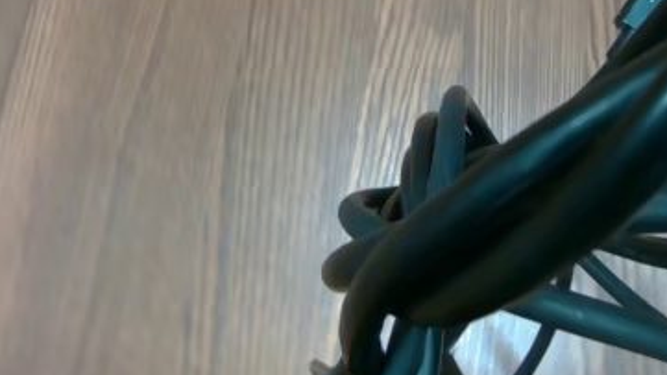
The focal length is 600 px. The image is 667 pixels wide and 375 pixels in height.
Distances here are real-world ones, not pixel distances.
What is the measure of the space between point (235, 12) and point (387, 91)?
166mm

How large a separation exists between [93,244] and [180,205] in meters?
0.087

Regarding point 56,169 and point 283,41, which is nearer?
point 283,41

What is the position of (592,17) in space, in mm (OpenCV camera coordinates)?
(183, -121, 402)

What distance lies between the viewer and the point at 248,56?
1.685 ft

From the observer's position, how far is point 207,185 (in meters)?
0.499

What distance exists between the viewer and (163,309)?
48.9 cm

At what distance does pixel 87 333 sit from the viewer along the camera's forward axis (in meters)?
0.512

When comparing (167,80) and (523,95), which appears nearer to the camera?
(523,95)

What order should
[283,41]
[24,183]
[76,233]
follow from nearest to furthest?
[283,41] < [76,233] < [24,183]

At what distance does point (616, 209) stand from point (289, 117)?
43.1 centimetres

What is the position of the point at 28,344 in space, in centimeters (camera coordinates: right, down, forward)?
(-24.8, 12.9, 53.4)

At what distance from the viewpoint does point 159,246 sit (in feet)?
1.652

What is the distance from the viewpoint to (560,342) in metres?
0.366

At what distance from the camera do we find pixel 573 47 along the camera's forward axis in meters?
0.403

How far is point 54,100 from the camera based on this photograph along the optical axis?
0.590 meters

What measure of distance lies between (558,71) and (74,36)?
17.78 inches

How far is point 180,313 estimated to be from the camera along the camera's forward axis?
0.482 meters

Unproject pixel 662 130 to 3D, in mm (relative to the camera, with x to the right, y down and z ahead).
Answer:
(33, -6, 57)

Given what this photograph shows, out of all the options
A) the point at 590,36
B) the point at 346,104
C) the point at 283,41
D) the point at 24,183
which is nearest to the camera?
the point at 590,36

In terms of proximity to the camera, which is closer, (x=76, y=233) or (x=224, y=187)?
(x=224, y=187)

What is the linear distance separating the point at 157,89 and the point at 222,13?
8.7 cm
